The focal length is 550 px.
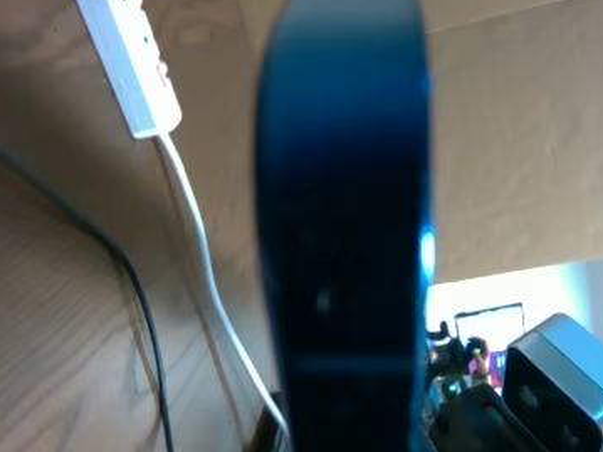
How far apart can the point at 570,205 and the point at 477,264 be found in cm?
18.3

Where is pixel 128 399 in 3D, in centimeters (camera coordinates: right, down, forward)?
(-11.8, 12.0, 38.9)

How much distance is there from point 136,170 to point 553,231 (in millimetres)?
689

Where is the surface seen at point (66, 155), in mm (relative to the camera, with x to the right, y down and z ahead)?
(-151, -45, 382)

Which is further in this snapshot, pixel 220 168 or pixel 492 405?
pixel 220 168

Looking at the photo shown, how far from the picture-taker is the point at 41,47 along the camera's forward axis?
1.252ft

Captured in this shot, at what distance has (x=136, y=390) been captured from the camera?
399mm

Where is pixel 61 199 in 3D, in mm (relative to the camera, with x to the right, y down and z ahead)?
(-148, -16, 366)

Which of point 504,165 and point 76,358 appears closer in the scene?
point 76,358

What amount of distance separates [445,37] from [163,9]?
0.414 m

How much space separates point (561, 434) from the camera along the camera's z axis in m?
0.171

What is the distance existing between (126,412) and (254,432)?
0.227 metres

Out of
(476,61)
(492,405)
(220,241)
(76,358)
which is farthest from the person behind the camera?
(476,61)

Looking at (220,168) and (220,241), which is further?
(220,168)

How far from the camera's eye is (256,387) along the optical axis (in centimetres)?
60.6

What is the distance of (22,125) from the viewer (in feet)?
1.145

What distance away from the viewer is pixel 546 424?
17.7cm

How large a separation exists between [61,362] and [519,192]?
732 mm

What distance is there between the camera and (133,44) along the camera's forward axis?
44.4cm

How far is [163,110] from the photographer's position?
47.4cm

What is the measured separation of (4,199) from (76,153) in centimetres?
7.9

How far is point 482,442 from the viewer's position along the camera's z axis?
7.96 inches

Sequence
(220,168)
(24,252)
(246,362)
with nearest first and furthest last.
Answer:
(24,252) → (246,362) → (220,168)
